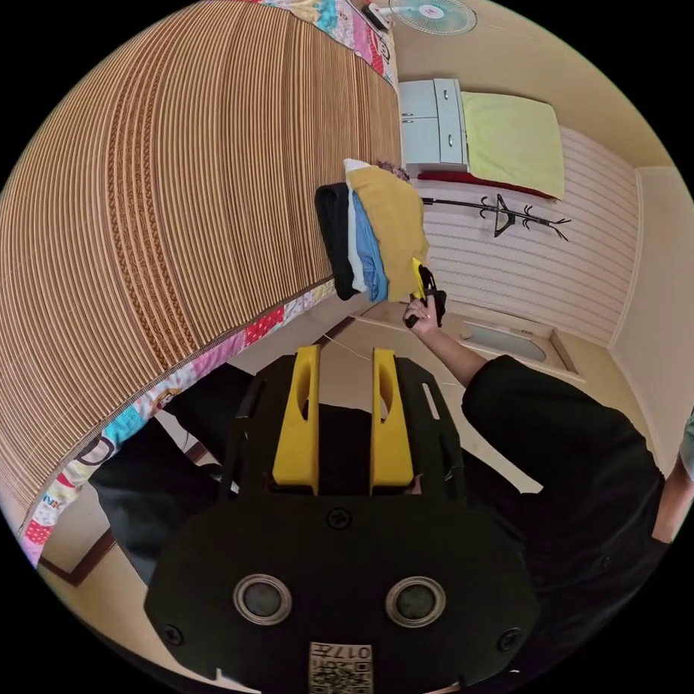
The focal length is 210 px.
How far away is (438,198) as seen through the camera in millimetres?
1911

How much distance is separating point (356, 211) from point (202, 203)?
384 mm

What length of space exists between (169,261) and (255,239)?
161 mm

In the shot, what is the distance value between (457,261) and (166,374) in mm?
2935

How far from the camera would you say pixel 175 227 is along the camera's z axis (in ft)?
0.70

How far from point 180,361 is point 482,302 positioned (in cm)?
314.8

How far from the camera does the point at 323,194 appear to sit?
0.44m

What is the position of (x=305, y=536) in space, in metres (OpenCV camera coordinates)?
(-0.011, 0.048, 0.040)

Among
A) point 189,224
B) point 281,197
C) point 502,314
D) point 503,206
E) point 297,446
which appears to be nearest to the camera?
point 297,446

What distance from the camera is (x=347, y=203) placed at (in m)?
0.49

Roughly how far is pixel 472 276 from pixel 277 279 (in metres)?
2.75

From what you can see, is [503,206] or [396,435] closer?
[396,435]

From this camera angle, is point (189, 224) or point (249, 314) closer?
point (189, 224)

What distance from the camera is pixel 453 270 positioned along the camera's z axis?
2491mm

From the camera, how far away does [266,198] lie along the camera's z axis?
0.33 m

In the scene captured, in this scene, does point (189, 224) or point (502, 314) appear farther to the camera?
point (502, 314)

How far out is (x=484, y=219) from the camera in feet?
5.92

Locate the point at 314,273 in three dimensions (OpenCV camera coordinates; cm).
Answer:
(-8.6, -19.5, 54.3)

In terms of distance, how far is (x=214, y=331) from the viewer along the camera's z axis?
32.5 cm

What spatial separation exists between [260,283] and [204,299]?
0.394ft

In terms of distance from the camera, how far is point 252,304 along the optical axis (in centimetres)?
38.4

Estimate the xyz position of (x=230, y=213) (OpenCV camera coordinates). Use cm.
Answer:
(-19.0, -21.9, 27.6)

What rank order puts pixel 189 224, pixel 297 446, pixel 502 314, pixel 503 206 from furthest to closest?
pixel 502 314 > pixel 503 206 > pixel 189 224 > pixel 297 446
